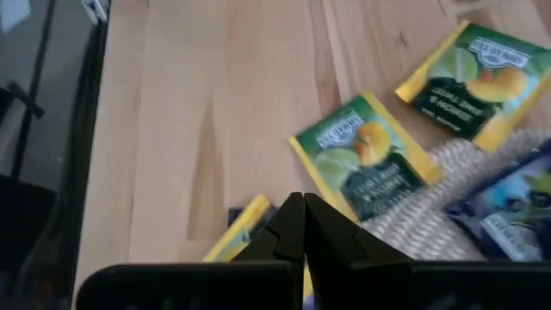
Moving the lemon sachet at (475, 86) over to the lemon-lime sachet at (366, 162) requires a horizontal shift in the frame to the left.
Toward the lemon sachet at (475, 86), the lemon-lime sachet at (366, 162) must move in the image in this vertical direction: up.
